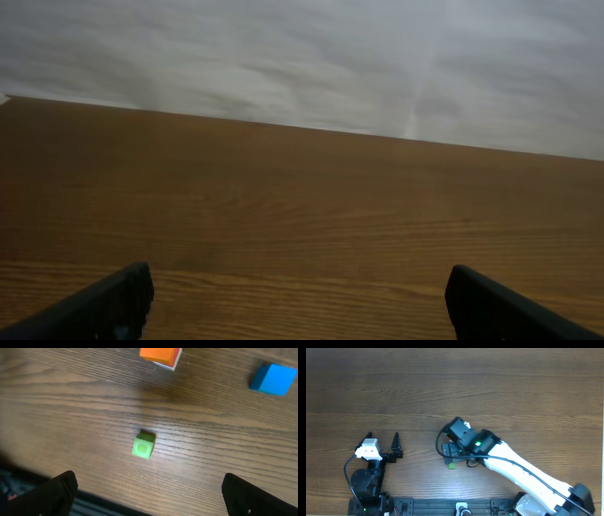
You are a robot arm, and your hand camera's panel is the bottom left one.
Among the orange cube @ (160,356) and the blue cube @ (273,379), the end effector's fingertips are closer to the orange cube.
